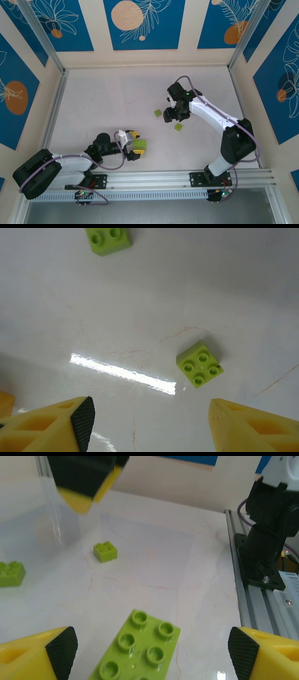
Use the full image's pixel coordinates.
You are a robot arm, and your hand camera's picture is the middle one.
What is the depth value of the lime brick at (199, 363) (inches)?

7 inches

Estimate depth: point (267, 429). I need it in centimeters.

7 centimeters

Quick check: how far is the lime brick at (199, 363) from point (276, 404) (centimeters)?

10 centimeters

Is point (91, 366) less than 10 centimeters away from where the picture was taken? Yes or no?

No

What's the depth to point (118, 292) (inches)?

7 inches

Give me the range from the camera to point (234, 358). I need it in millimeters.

183 millimeters

